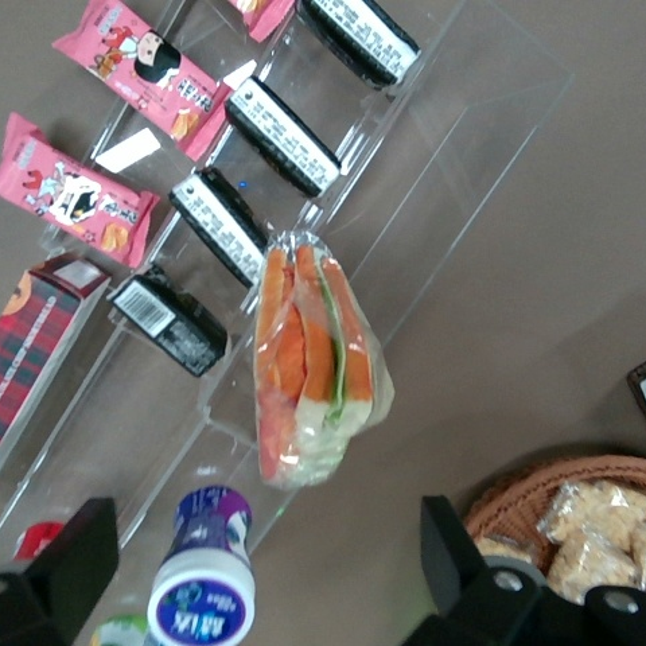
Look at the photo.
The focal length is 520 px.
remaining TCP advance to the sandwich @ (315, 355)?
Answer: 7.7 cm.
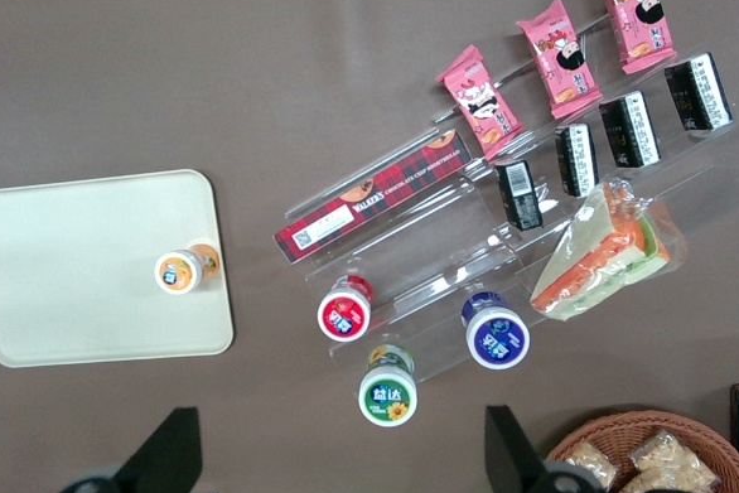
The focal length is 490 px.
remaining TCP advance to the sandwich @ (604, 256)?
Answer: 26.4 cm.
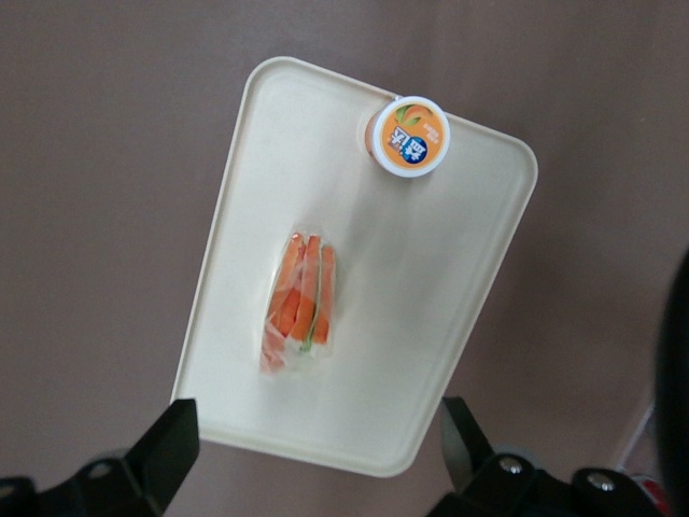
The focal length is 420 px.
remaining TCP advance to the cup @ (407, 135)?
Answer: 14.3 cm.
